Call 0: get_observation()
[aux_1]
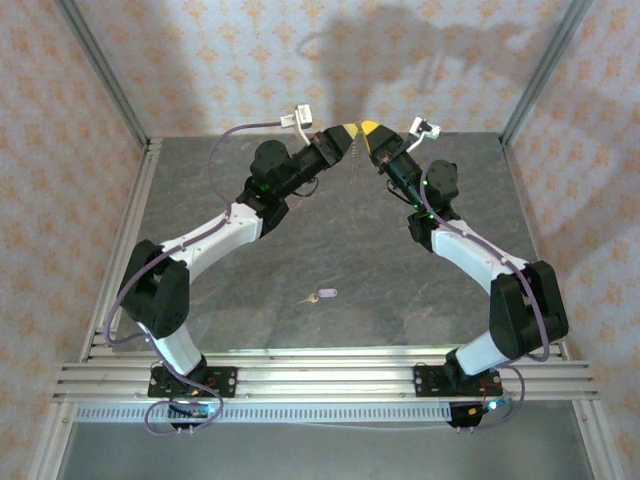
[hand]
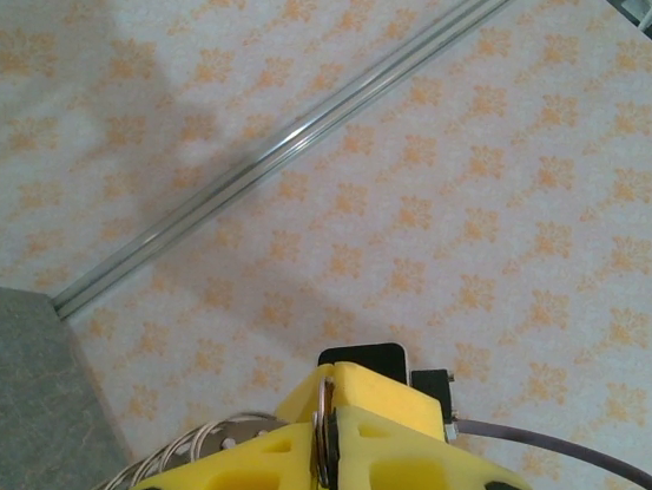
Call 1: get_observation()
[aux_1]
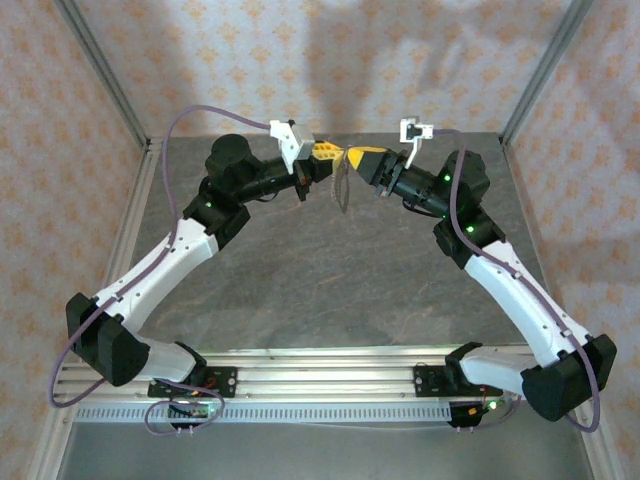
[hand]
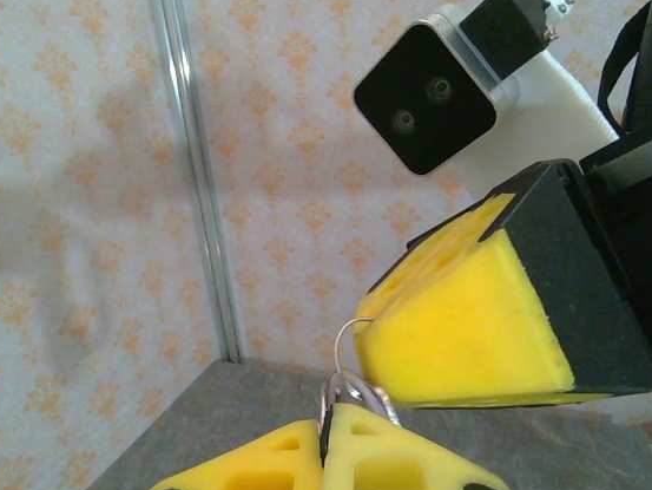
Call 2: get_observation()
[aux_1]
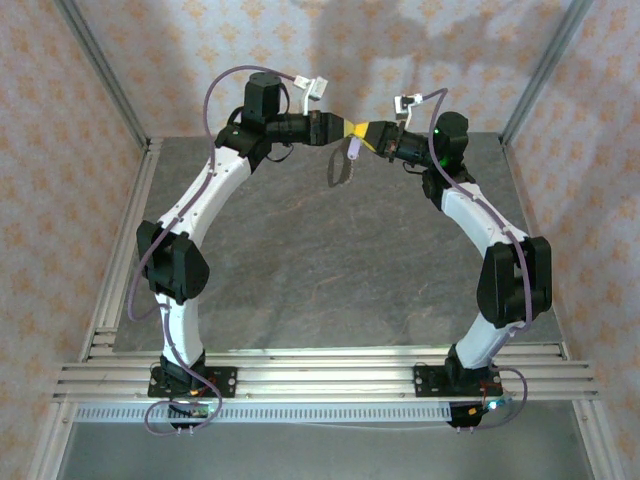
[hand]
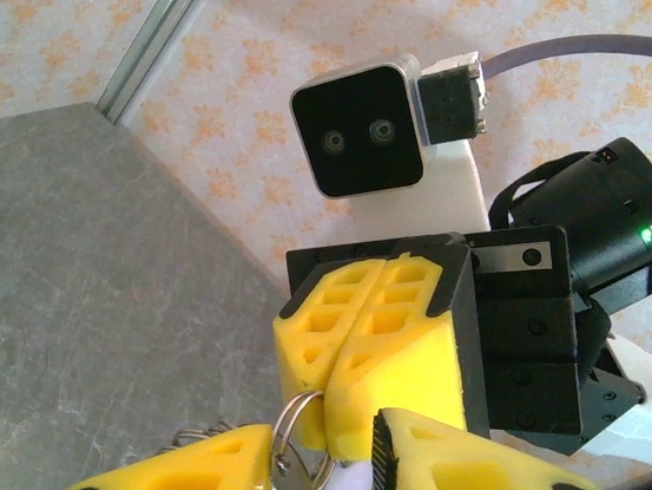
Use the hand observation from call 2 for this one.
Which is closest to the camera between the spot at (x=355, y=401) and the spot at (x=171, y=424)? spot at (x=355, y=401)
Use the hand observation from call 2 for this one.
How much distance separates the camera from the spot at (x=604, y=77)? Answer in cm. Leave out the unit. 53.8
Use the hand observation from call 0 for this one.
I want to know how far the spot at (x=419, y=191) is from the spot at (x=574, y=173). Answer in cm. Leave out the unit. 21.1
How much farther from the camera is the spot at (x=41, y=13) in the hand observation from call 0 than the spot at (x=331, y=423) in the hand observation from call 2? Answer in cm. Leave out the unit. 27.5
